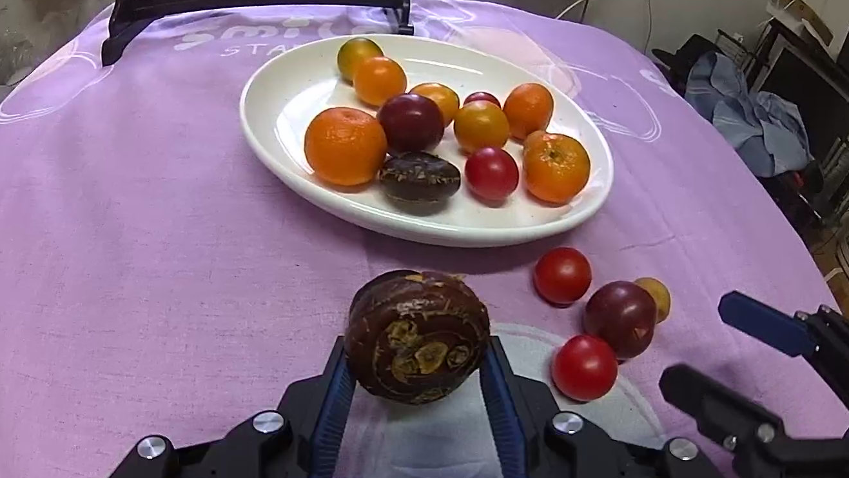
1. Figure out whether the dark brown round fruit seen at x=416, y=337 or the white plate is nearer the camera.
The dark brown round fruit
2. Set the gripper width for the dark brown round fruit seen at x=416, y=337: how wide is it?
~41 millimetres
